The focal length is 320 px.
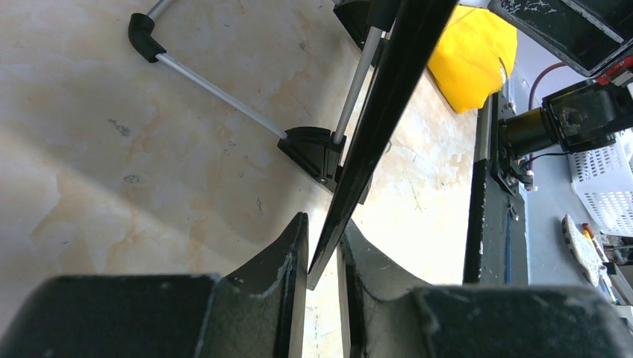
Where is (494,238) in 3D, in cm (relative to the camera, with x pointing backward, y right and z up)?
(-39.2, 21.1, -7.3)

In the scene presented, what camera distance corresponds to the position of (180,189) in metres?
0.16

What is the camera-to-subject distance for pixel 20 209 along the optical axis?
122 mm

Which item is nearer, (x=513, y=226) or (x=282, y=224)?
(x=282, y=224)

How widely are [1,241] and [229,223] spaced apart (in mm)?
90

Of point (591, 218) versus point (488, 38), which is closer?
point (488, 38)

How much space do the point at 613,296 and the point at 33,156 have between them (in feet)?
3.12

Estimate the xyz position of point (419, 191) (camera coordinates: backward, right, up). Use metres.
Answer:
(-0.314, 0.095, -0.012)

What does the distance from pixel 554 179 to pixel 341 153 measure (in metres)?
0.66

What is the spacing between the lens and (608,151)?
709 millimetres

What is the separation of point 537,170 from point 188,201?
2.117 feet

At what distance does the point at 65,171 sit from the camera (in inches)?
5.30

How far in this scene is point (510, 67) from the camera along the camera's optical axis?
0.51m

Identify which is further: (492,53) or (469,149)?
(492,53)

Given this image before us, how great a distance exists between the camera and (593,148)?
0.41 m

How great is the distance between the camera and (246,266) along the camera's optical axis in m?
0.09

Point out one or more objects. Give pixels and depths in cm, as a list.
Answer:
- white basket [606,187]: 71.9 cm

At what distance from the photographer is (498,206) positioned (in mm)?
425
